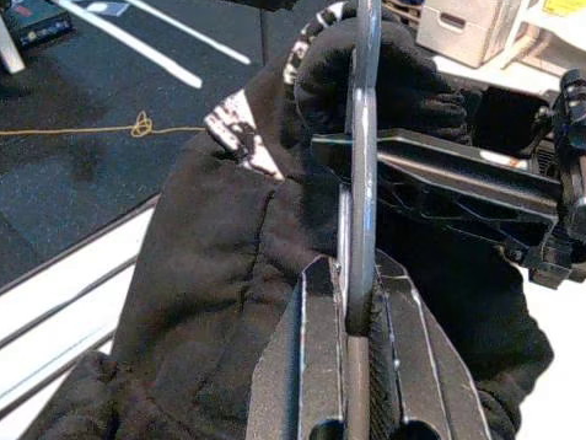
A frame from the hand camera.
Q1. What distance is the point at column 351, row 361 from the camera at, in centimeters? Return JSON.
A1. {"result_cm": 7.9}

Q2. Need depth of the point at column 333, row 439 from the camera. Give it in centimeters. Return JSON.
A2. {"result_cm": 6.3}

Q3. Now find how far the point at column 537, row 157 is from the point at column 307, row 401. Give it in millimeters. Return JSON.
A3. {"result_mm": 124}

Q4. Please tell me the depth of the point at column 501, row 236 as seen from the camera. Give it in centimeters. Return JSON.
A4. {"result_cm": 13.4}

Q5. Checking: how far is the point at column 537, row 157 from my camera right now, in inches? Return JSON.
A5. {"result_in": 6.1}

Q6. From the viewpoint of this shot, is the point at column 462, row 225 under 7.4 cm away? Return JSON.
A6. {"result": false}

